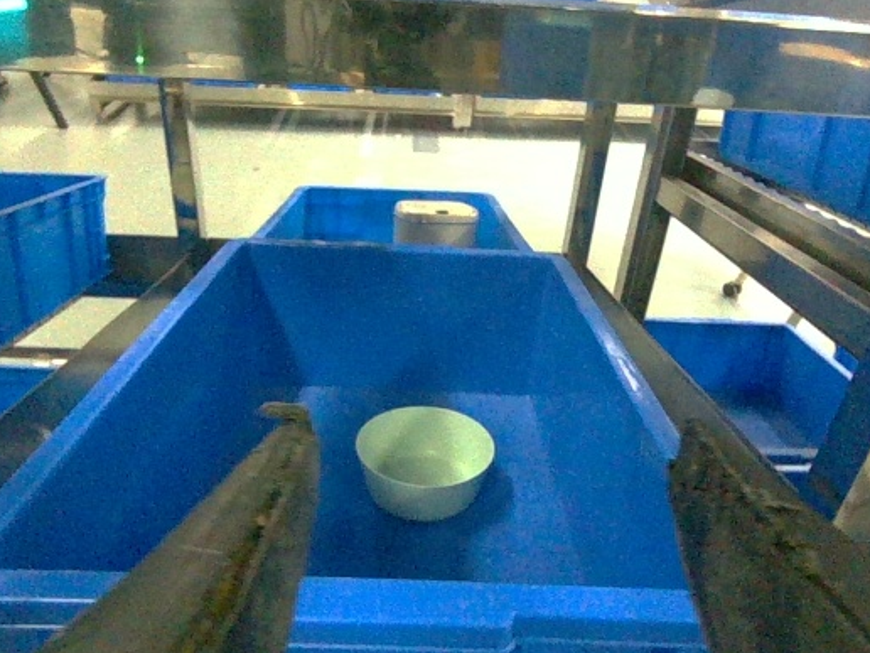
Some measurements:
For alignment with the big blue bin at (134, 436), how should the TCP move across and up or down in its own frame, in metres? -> Left 0.199 m / down 0.223 m
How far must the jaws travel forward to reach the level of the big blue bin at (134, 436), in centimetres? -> 23.4 cm
